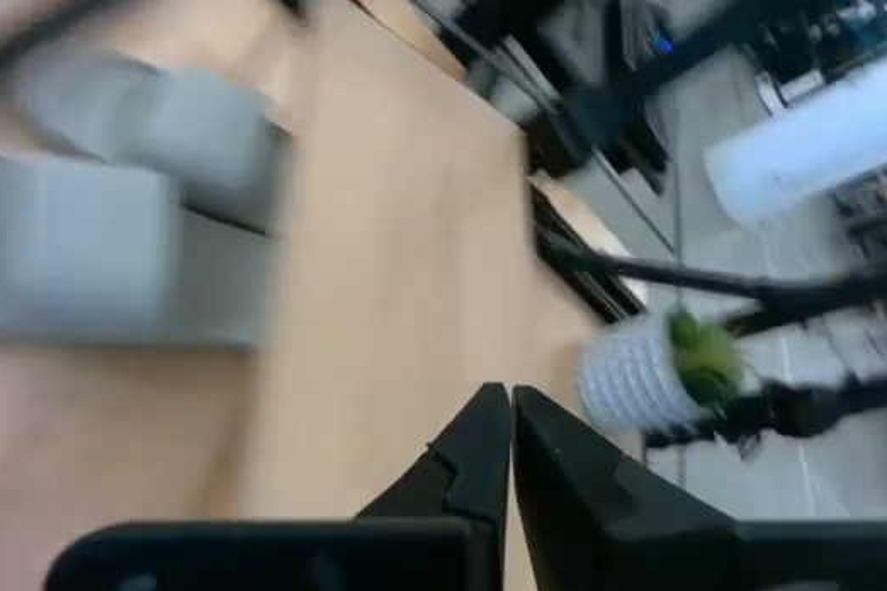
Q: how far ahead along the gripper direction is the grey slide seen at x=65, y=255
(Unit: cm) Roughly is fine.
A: 19 cm.
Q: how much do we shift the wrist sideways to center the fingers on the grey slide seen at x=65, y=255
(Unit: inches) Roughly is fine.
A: 9 in to the left.
